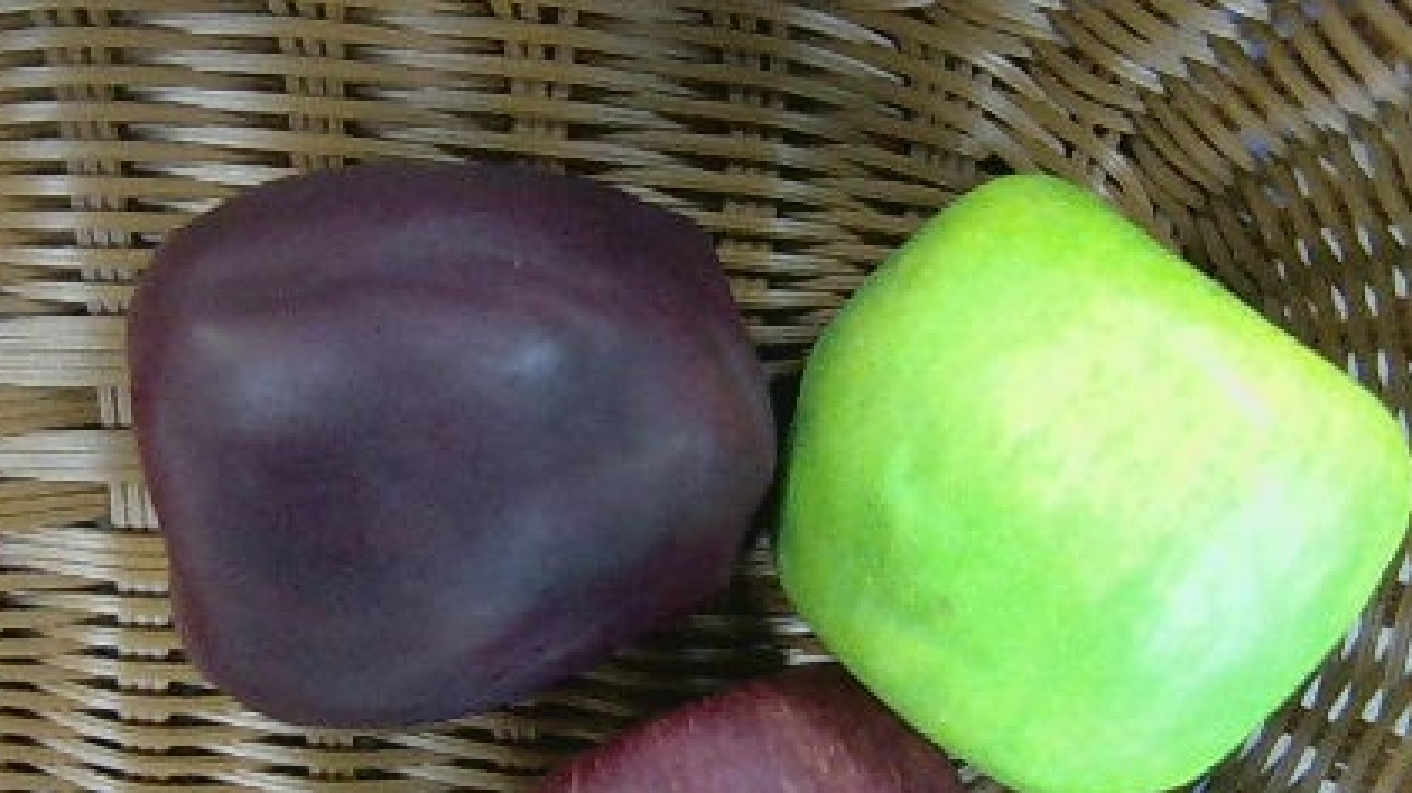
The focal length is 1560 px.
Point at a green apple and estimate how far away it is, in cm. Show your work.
Pixel: (1094, 505)
Endpoints: (825, 334), (1308, 674)
Apparent size = √((1308 − 825)² + (674 − 334)²) = 591 px
Real size ≈ 7.6 cm
Depth = focal length × real size / apparent size = 1560 × 7.6 / 591 = 20.1 cm
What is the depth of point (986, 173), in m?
0.256
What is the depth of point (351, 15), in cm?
24.4
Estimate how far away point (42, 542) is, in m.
0.260
